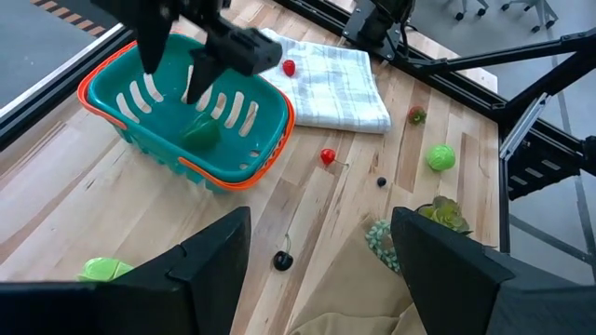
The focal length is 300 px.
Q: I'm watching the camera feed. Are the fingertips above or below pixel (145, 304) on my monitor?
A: above
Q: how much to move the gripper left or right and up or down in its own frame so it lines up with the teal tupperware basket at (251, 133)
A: left by 8.6 cm and down by 5.1 cm
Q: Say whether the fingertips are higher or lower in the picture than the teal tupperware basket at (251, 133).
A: lower
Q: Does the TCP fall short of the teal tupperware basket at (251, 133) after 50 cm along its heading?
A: nope
